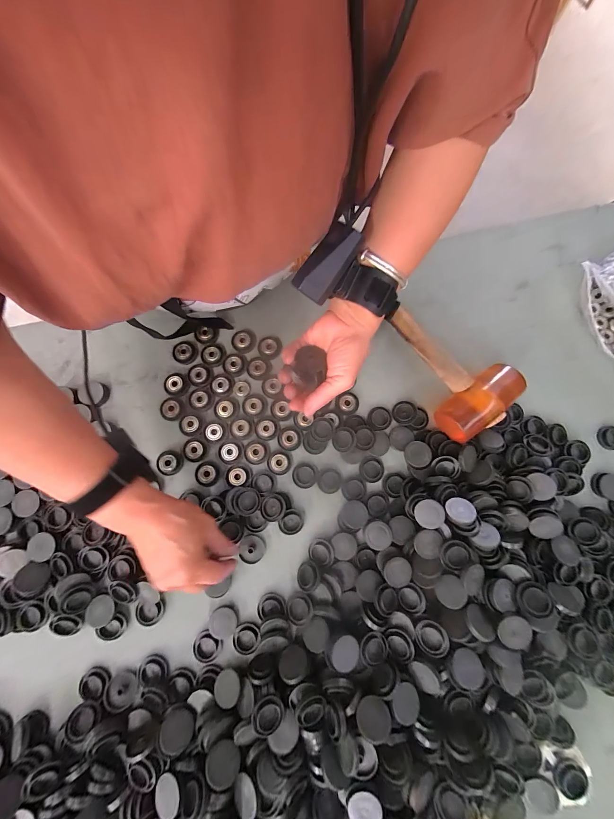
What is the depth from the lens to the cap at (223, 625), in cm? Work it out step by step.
Opposite edges: (224, 604), (224, 640)
True size parallel to the image plane ≈ 4.3 cm
Size in the image = 640 - 604 = 36 px
Focal length ≈ 290 px
Distance from the camera = focal length * true size / size in the image = 290 * 4.3 / 36 = 34.6 cm
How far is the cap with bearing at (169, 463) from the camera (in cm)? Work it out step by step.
Opposite edges: (156, 463), (183, 463)
True size parallel to the image plane ≈ 3.5 cm
Size in the image = 183 - 156 = 27 px
Distance from the camera = focal length * true size / size in the image = 290 * 3.5 / 27 = 37.6 cm
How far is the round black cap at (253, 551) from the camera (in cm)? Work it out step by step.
Opposite edges: (252, 534), (252, 564)
True size parallel to the image plane ≈ 3.7 cm
Size in the image = 564 - 534 = 30 px
Distance from the camera = focal length * true size / size in the image = 290 * 3.7 / 30 = 35.8 cm
